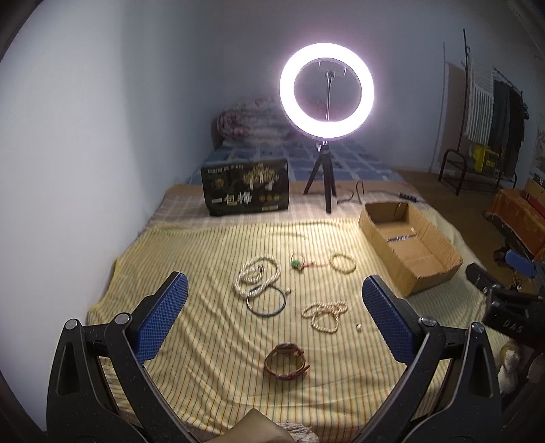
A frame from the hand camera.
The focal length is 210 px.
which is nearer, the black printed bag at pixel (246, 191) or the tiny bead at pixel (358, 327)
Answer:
The tiny bead is the nearer one.
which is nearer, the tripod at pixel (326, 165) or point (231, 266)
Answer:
Point (231, 266) is the nearer one.
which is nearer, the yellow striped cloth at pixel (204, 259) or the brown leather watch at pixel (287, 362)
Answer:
The brown leather watch is the nearer one.
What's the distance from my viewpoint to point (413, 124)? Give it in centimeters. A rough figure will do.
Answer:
Around 162 cm.
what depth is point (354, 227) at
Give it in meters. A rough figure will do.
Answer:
0.53 m or so.
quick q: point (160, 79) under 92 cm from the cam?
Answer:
yes
